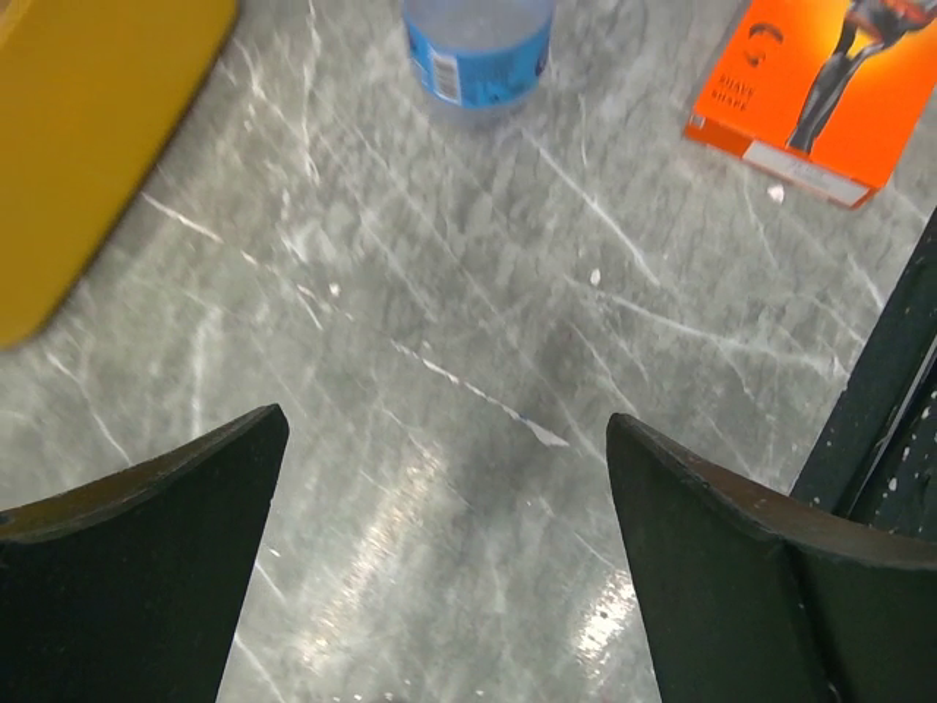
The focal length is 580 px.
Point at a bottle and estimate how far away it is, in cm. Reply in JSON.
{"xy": [479, 51], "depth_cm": 24.6}
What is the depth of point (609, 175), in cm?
31.5
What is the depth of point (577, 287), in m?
0.30
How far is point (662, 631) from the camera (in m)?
0.11
